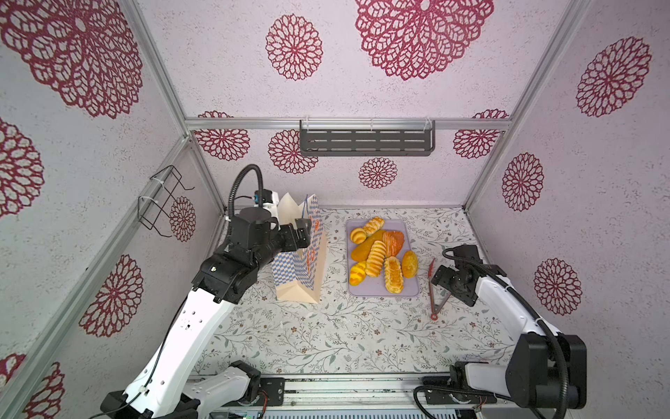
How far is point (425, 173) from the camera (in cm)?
113.9
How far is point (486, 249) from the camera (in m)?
1.151
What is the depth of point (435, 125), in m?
0.923
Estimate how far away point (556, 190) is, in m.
0.802
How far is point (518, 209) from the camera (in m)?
0.962
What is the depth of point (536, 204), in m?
0.885
